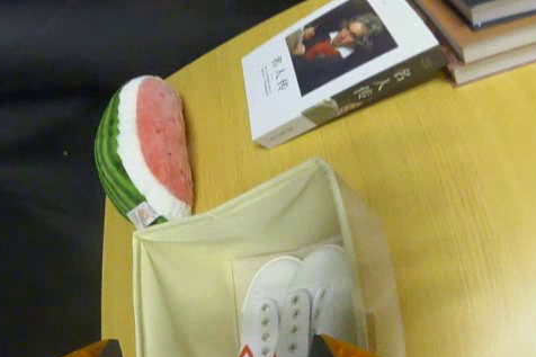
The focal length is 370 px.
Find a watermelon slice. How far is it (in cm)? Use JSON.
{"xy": [140, 148], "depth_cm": 50.5}
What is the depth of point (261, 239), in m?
0.387
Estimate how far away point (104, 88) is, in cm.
80.2
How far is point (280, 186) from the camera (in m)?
0.261
